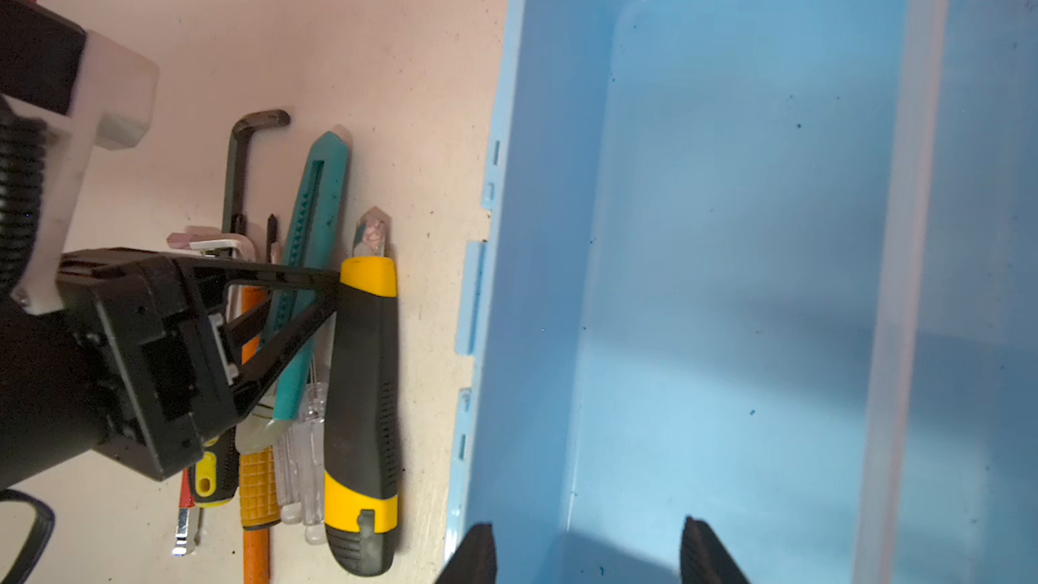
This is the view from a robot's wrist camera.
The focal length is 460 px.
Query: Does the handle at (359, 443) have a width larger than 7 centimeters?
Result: No
